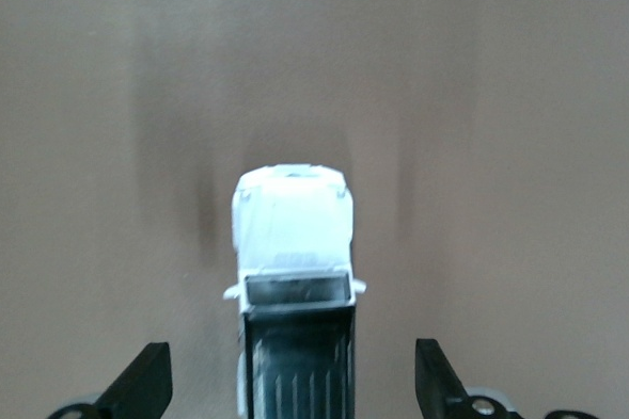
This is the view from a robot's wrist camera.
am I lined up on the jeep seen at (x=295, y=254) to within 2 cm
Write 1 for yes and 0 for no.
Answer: 0
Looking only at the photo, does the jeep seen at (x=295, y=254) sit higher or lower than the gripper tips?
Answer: higher
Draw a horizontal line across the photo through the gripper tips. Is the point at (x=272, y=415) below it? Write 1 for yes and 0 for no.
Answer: 1
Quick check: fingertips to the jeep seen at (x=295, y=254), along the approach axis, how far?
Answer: 12 mm
